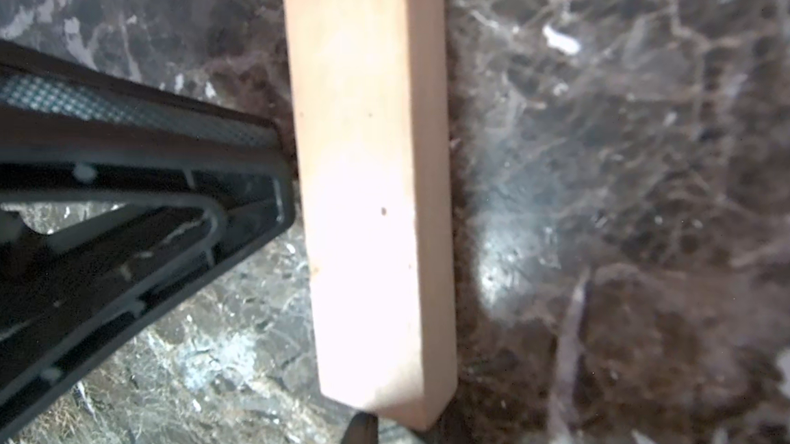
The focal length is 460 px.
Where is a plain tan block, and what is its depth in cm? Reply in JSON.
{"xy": [365, 10], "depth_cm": 7.2}
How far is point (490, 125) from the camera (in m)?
0.080
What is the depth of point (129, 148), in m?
0.071
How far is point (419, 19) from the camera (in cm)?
7.3
